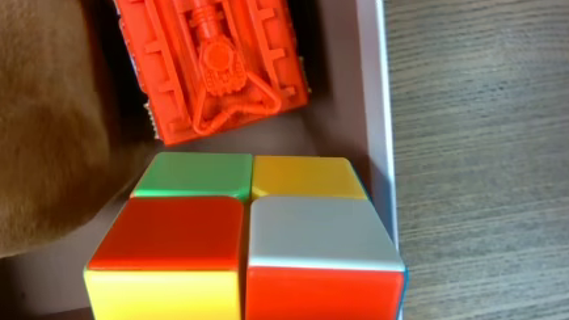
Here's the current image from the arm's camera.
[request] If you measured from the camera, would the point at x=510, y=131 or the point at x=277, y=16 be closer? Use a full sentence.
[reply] Depth-wise, of the point at x=510, y=131 and the point at x=277, y=16, the nearer is the point at x=277, y=16.
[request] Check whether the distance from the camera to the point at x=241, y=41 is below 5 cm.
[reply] no
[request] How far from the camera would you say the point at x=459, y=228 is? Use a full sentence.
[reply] The camera's distance to the point at x=459, y=228 comes out to 21.6 cm.
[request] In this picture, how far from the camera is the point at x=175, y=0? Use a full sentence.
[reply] The z-distance from the camera to the point at x=175, y=0 is 11.3 cm.
